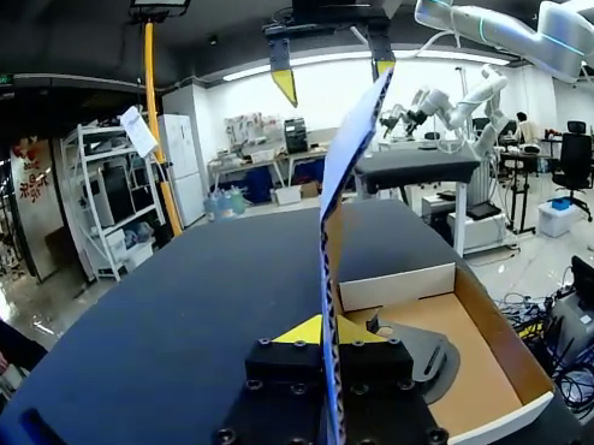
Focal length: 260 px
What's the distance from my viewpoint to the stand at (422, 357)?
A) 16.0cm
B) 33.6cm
A)
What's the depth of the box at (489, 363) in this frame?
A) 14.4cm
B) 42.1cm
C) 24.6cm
A)
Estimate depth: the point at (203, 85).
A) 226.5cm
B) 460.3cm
B)
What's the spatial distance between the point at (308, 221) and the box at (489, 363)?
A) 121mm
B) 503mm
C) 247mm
B)
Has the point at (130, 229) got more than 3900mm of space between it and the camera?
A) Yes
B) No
B)
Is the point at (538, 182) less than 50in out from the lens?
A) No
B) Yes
A)
